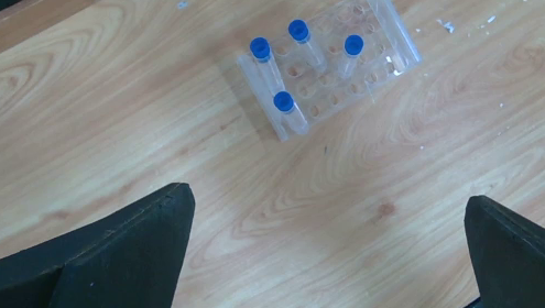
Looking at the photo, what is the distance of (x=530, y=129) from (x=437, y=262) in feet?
0.490

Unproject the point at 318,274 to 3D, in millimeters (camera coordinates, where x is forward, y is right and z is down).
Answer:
(415, 41, 105)

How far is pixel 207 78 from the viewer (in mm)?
408

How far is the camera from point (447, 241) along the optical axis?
41.5cm

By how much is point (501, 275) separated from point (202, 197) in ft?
1.055

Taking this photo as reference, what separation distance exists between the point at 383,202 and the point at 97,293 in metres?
0.343

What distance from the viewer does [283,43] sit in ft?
1.328

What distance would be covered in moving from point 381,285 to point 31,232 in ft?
0.969

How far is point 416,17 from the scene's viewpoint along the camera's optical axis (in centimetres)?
40.8

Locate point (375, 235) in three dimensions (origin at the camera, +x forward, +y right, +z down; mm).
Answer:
(414, 92, 72)

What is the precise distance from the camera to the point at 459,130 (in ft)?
1.351

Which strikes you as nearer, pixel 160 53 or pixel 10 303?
pixel 10 303

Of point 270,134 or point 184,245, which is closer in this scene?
point 184,245

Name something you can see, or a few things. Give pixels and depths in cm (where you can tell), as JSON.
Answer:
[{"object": "bench", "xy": [536, 2], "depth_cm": 40.8}, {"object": "single clear tube rack", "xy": [382, 35]}]

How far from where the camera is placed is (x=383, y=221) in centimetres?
41.4

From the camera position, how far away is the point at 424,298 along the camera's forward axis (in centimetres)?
41.7

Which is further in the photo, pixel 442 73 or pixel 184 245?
pixel 442 73

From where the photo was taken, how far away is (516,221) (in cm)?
10.9
